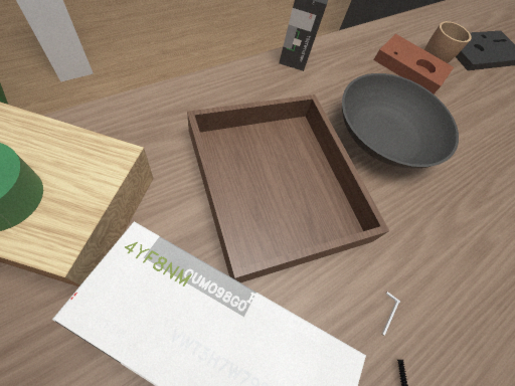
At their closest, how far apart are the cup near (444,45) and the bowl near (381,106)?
122 mm
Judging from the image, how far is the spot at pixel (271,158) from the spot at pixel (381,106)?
178 mm
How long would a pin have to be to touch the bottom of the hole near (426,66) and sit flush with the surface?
11 mm
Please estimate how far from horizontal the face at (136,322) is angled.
0°
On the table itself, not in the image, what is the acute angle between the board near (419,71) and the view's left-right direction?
39°
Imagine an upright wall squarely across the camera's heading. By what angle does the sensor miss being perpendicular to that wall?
30°
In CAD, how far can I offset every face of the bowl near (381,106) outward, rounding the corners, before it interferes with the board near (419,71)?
59 mm
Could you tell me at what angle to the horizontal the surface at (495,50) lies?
0°
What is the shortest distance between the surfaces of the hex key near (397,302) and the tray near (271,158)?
47 mm
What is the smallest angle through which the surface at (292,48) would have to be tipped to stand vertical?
0°
